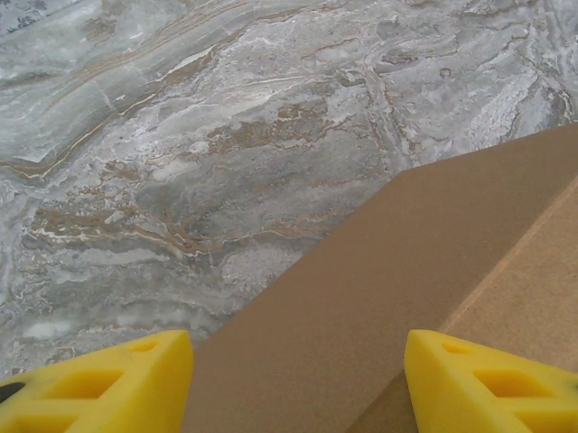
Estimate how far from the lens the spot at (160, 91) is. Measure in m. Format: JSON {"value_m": 0.331}
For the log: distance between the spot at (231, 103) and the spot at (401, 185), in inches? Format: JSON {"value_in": 7.0}
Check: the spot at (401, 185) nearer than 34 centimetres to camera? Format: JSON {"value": true}
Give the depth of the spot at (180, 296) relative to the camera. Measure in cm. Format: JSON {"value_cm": 28.4}
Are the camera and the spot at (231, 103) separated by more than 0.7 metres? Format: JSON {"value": false}
